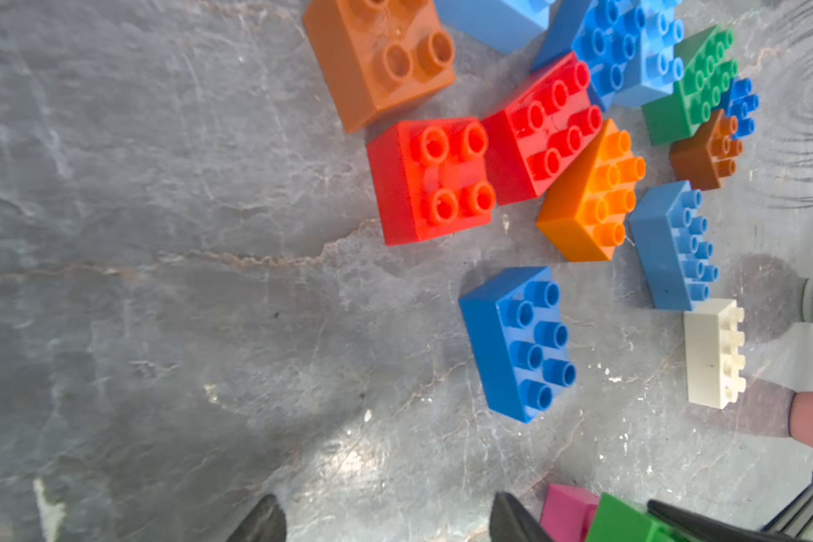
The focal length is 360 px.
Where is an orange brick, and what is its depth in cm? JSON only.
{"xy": [380, 39], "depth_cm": 9.4}
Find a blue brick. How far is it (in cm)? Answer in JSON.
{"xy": [512, 314], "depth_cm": 12.5}
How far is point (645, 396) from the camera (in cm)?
22.5
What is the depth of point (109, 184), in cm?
8.2
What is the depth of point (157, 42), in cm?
8.5
